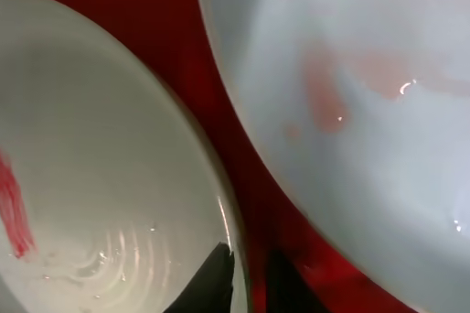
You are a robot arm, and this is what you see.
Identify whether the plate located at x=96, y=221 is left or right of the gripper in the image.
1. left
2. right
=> 1
